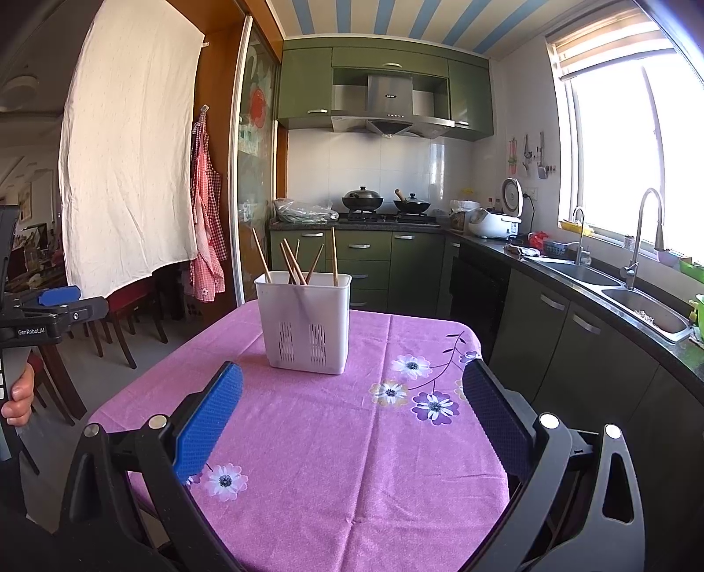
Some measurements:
Tell me how far into the scene the surface at (x=257, y=217) sits, measured from the camera. I need it in feet.
Answer: 5.5 feet.
What depth does the camera see the surface at (x=298, y=350) at in feet?
Answer: 1.4 feet.
What distance is the surface at (x=361, y=62) from the camera at in feet?
Answer: 5.1 feet.
Measure the surface at (x=409, y=144) to the surface at (x=298, y=350), straight line. I need it in feet.
Answer: 7.5 feet.
what depth is the surface at (x=409, y=144) at
I need it in feet.
Answer: 7.0 feet.
Estimate how far the surface at (x=361, y=62) lies from the surface at (x=257, y=217) in the physical scene. I need it in feet.
Answer: 4.8 feet.
